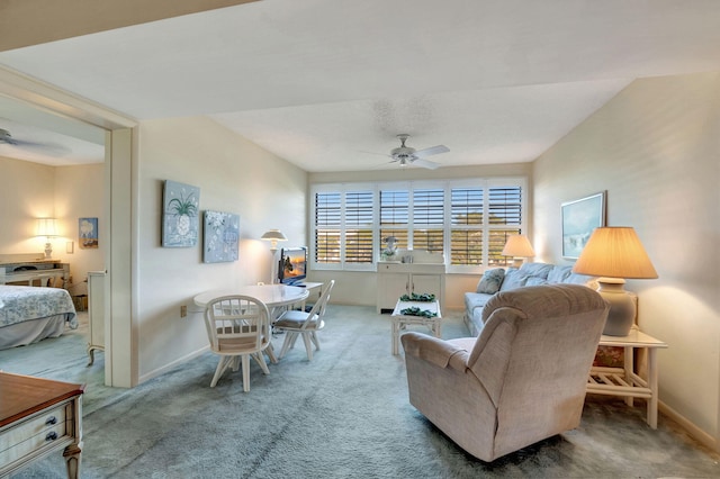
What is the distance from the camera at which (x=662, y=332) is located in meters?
2.32

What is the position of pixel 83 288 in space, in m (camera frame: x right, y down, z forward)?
(-4.80, 0.85, 5.52)

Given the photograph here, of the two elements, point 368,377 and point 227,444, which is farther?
point 368,377

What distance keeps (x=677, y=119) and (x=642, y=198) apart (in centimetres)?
61

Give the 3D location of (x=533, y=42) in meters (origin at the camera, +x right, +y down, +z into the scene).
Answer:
(0.86, -0.98, 1.58)

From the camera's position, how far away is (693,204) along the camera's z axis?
2.07 meters

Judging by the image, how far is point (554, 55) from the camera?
1.69 m

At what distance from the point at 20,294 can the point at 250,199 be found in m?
2.85

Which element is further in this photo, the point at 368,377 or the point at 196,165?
the point at 196,165

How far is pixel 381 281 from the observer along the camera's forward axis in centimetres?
540

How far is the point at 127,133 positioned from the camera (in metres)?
2.68

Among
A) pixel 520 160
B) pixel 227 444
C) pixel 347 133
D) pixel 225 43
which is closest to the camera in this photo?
pixel 225 43

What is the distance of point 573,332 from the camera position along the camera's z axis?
5.40ft

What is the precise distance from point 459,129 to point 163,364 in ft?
13.3

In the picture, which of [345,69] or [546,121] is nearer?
[345,69]

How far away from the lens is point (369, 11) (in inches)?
53.8

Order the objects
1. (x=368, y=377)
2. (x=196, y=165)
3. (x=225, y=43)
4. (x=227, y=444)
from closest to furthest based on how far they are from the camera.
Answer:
(x=225, y=43), (x=227, y=444), (x=368, y=377), (x=196, y=165)

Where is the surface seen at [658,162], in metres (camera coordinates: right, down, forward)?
(2.23, -0.58, 2.38)

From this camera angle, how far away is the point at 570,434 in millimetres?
2016

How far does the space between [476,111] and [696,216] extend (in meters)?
2.00

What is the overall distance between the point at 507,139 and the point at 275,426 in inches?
167

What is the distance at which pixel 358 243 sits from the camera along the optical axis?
6.25 m

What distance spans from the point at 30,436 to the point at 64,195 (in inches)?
238
